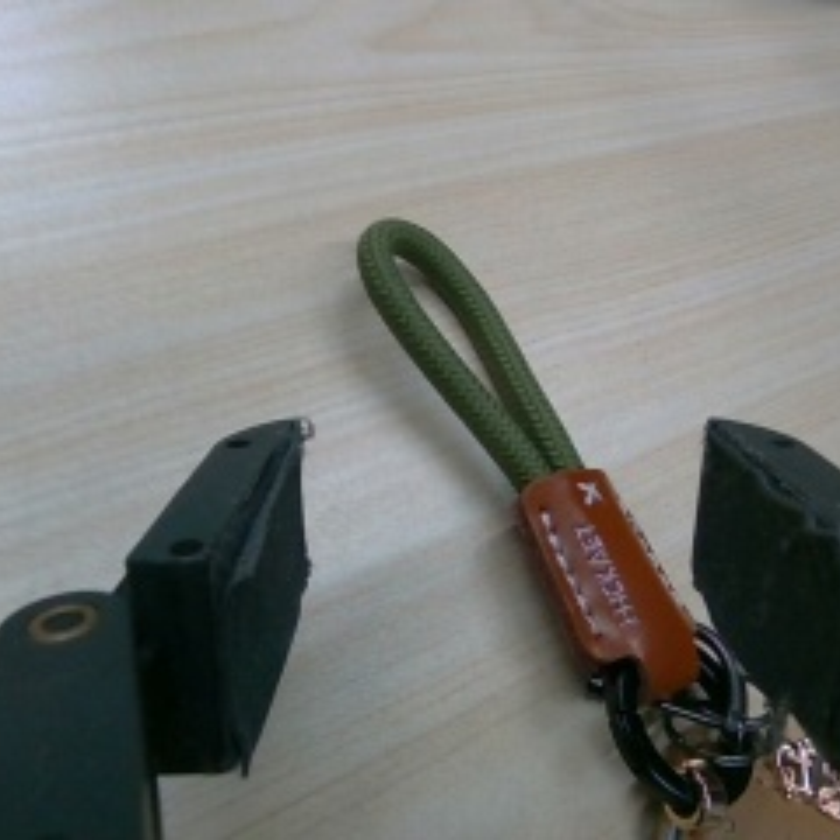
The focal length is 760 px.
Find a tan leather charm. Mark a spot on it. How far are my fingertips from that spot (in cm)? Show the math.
Where the fingertips would meet: pixel (505, 470), depth ~ 11.4 cm
Tan leather charm: pixel (628, 621), depth ~ 12.3 cm
Ahead = object depth - fingertip depth = 12.3 - 11.4 = 0.9 cm
Right of the fingertips ~ 2.1 cm
Down from the fingertips ~ 2.5 cm
Straight-line distance = sqrt(ahead**2 + right**2 + down**2) = sqrt(0.9**2 + 2.1**2 + 2.5**2) = 3.4 cm
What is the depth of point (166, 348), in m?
0.14
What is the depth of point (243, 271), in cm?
15.7
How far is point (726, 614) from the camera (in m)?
0.09
